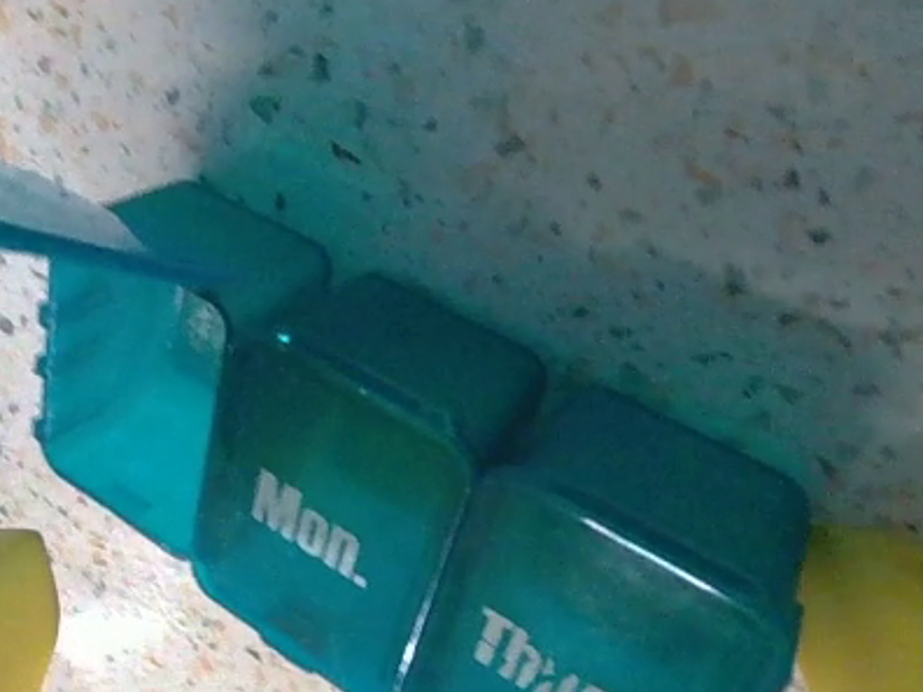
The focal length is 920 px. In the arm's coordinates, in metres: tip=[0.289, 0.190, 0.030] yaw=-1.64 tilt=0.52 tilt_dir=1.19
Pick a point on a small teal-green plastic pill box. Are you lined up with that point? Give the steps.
Small teal-green plastic pill box: pixel (404, 530)
Spot straight below the gripper: (420, 574)
Error right in the image ≈ 0.000 m
Error up in the image ≈ 0.006 m
Image right, in the arm's axes = (cos(yaw), sin(yaw)) = (cos(-1.64), sin(-1.64)) = (-0.069, -0.998)
Image up, in the arm's axes = (-sin(yaw), cos(yaw)) = (0.998, -0.069)
Move = error right · image right + error up · image up = 0.000 · (-0.069, -0.998) + 0.006 · (0.998, -0.069) = (0.006, 0.000) m
New position = tip + move = (0.289, 0.190) + (0.006, 0.000) = (0.295, 0.190) m
Length of the move = √(0.006² + 0.000²) = 0.006 m
Lined up (within 0.02 m)? 0.006 < 0.02, so yes
